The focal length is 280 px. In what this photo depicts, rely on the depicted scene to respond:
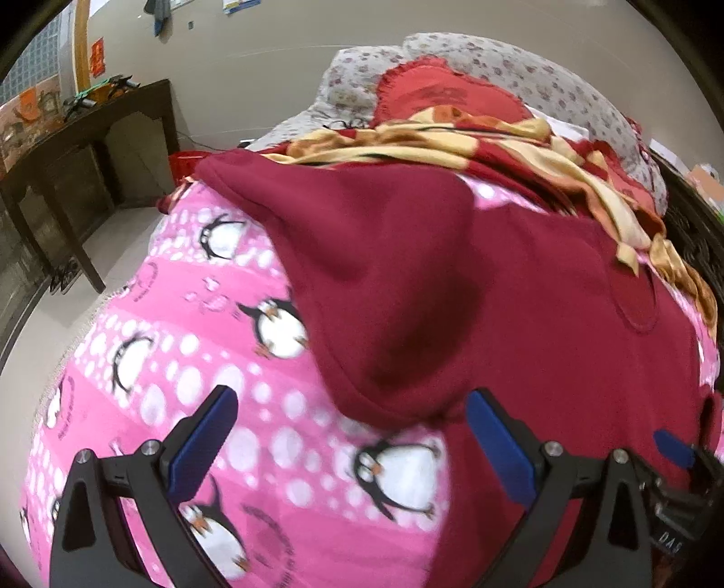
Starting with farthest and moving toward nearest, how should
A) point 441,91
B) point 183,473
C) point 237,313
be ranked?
point 441,91
point 237,313
point 183,473

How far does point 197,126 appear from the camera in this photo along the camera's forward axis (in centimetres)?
105.8

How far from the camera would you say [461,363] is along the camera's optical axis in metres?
0.15

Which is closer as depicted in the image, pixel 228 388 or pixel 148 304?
pixel 228 388

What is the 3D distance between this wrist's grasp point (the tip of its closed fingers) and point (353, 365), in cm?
0.8

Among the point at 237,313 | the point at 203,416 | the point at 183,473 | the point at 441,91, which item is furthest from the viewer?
the point at 441,91

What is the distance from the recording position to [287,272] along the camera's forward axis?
0.20 m

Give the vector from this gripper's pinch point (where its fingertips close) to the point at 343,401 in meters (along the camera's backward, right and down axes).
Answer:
(0.000, -0.003, 0.010)

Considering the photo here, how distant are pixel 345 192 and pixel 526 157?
10.30 inches

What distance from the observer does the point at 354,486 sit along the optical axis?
127mm

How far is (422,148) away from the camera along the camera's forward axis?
25.4cm

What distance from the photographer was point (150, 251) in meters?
0.25

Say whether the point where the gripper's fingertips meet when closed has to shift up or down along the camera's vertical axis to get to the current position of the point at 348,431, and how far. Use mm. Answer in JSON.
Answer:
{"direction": "down", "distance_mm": 33}

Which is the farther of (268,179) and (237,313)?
(268,179)

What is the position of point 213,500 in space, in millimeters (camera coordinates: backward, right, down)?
(-108, -72, 102)

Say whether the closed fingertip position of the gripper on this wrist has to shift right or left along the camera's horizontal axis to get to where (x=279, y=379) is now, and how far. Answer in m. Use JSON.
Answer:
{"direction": "left", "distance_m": 0.040}

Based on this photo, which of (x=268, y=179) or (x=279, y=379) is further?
(x=268, y=179)

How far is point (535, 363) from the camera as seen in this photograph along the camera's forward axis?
14.6 cm

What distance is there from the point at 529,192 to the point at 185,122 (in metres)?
1.60

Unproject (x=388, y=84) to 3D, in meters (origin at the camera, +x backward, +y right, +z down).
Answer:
(-0.547, 0.101, -0.591)

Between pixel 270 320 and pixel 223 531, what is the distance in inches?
5.23

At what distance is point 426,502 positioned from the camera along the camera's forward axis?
123mm

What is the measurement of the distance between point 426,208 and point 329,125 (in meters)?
0.64

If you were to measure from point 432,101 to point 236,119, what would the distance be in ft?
3.32

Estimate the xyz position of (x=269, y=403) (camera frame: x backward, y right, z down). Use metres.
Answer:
(-0.143, -0.045, 0.052)

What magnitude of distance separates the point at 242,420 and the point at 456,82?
74.3 cm

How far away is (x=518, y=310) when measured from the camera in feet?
0.54
